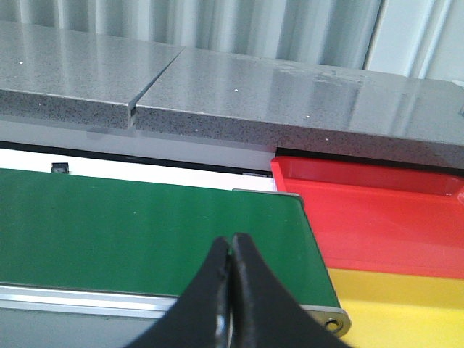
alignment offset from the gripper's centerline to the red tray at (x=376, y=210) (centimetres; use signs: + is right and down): [20, 17]
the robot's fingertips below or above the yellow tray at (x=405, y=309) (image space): above
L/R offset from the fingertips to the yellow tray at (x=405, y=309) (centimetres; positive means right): 17
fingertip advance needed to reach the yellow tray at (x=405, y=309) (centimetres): 18
